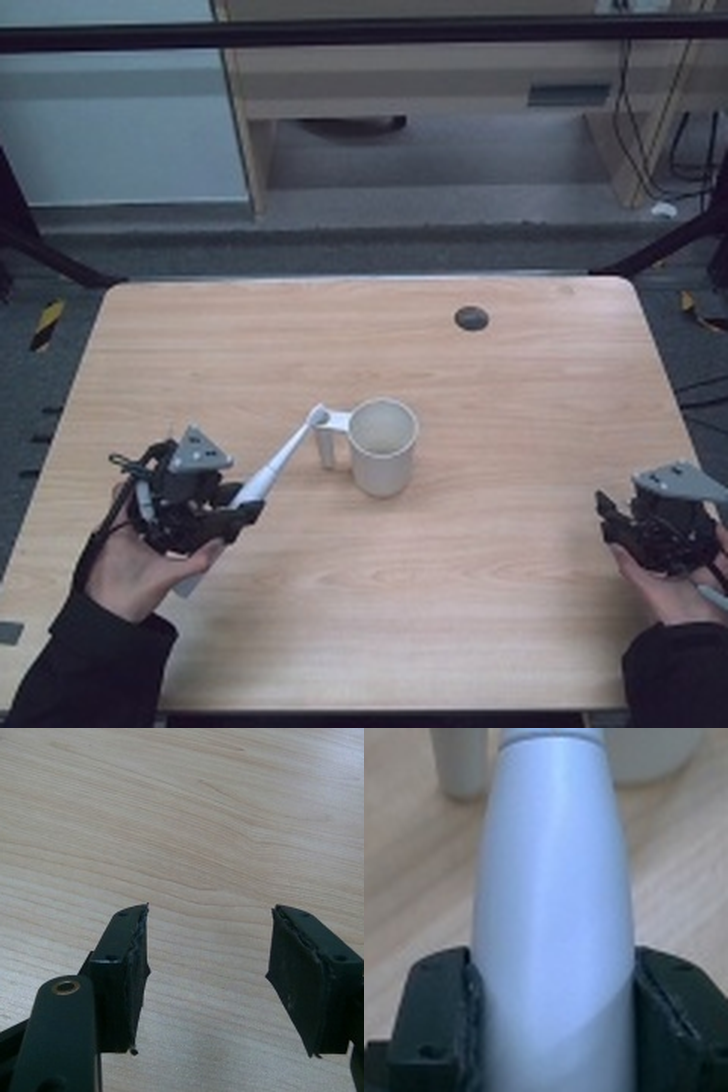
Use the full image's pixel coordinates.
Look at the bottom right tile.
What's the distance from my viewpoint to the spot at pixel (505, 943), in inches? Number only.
3.8

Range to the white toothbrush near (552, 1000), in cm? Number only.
9.2

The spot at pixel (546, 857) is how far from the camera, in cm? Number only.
9.7

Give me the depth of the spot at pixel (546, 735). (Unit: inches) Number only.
4.1

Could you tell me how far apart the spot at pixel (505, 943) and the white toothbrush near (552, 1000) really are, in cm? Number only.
1.0

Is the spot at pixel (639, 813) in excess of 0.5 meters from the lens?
No

